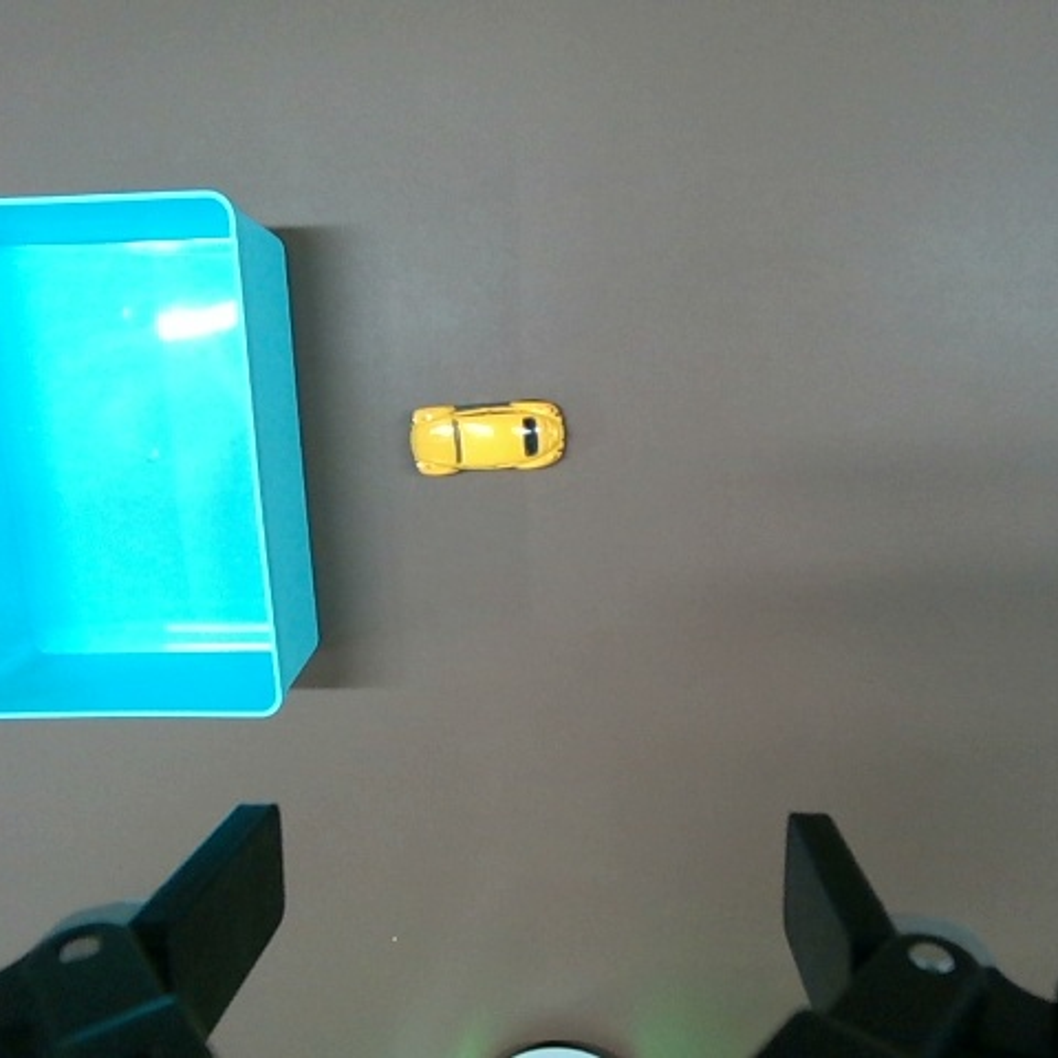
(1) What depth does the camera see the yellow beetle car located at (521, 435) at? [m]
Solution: Approximately 0.574 metres.
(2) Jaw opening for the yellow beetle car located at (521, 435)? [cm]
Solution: Approximately 4.4 centimetres.
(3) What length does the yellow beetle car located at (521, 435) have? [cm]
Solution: Approximately 10.6 centimetres.
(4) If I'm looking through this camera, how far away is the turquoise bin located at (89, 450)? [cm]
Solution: Approximately 61.9 centimetres.
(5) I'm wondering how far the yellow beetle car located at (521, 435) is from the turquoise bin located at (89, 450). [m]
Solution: Approximately 0.322 metres.
